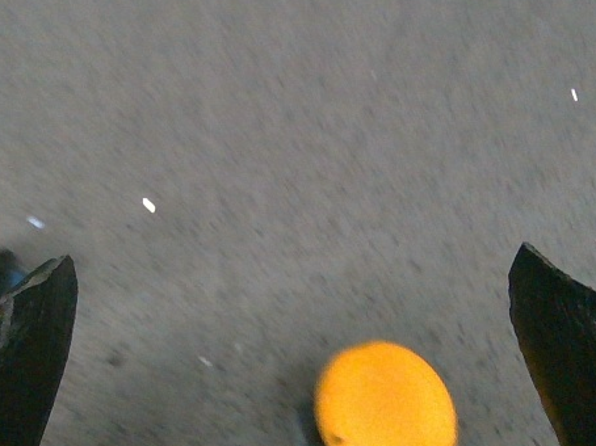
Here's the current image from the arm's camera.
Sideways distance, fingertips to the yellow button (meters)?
0.03 metres to the right
